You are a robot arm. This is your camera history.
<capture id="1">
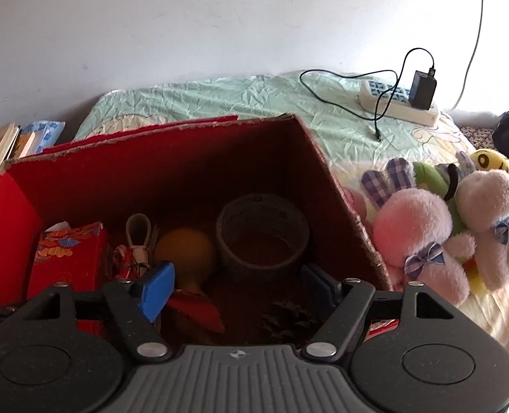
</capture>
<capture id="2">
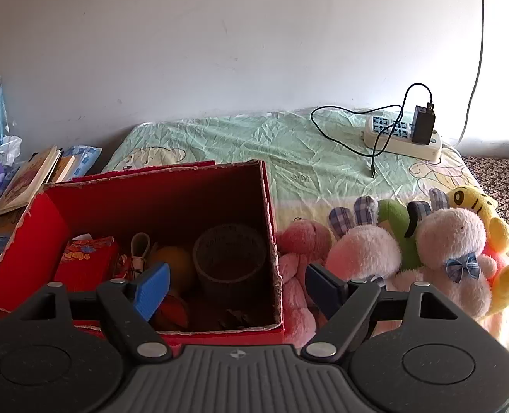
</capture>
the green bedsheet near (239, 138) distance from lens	60.4 cm.
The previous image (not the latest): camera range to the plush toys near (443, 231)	21.4 cm.
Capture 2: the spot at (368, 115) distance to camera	64.7 cm.
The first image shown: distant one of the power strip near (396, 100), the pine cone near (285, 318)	The power strip.
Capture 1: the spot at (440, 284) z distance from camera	21.6 cm.
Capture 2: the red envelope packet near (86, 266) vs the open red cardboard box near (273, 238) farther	The red envelope packet.
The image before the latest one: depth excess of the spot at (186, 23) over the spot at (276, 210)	20.8 cm.
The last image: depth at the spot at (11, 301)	22.4 cm.
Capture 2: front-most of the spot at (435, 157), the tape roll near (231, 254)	The tape roll near (231, 254).
